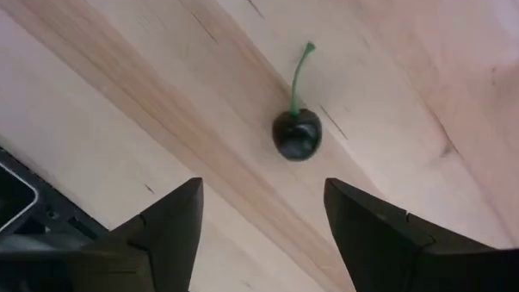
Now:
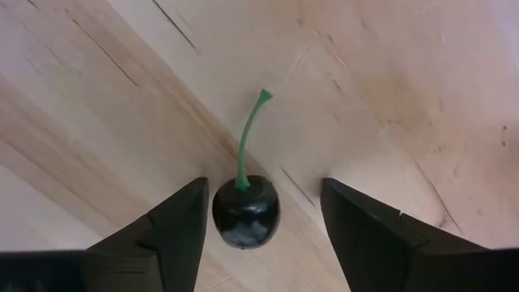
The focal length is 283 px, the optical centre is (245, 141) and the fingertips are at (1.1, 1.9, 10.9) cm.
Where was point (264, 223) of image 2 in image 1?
[310, 142]
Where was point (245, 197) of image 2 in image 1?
[298, 120]
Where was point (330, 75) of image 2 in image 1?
[359, 32]
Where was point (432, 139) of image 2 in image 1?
[436, 81]
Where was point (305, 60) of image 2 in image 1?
[340, 21]
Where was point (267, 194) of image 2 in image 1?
[314, 120]
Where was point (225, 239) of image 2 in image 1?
[280, 153]
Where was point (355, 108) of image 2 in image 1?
[378, 56]
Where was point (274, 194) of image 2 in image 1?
[318, 122]
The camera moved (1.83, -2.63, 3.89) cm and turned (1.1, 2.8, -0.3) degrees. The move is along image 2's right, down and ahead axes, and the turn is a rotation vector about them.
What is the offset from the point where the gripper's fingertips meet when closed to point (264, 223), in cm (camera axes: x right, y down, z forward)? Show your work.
Same point in image 1: (310, 142)
Lens distortion: small
Corrected for the turn = (310, 142) rotated by (-1.1, -2.8, 0.3) degrees = (296, 148)
Shift in y = 148 - 223 = -75 px
Pixels from centre = 148 - 141 = 7 px
Depth = (focal length × move down - pixels from centre × move ahead) / shift = (283 × (-2.63) - 7 × 3.89) / (-75) = (-744.29 - 27.23) / (-75) = -771.52 / (-75) = 10.3 cm
Right of the camera = (x - centre x) × depth / focal length = (264 - 245) × 10.3 / 283 = 0.7 cm
Down from the camera = (y - centre y) × depth / focal length = (223 - 141) × 10.3 / 283 = 3.0 cm
Offset = (right, down, depth) - fingertips = (0.7, 3.0, 10.3) - (1.1, 1.9, 10.9) = (-0.4, 1.1, -0.6) cm
Between the fingers? yes
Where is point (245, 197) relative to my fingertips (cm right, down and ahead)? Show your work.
Same point in image 1: (298, 120)
Lens distortion: small
Corrected for the turn = (298, 120) rotated by (-1.1, -2.8, 0.3) degrees = (284, 126)
Shift in y = 126 - 197 = -71 px
Pixels from centre = 126 - 141 = -15 px
Depth = (focal length × move down - pixels from centre × move ahead) / shift = (283 × (-2.63) - (-15) × 3.89) / (-71) = (-744.29 - (-58.35)) / (-71) = -685.94 / (-71) = 9.7 cm
Right of the camera = (x - centre x) × depth / focal length = (245 - 245) × 9.7 / 283 = 0.0 cm
Down from the camera = (y - centre y) × depth / focal length = (197 - 141) × 9.7 / 283 = 1.9 cm
Offset = (right, down, depth) - fingertips = (0.0, 1.9, 9.7) - (1.1, 1.9, 10.9) = (-1.1, 0.0, -1.2) cm
Between the fingers? yes
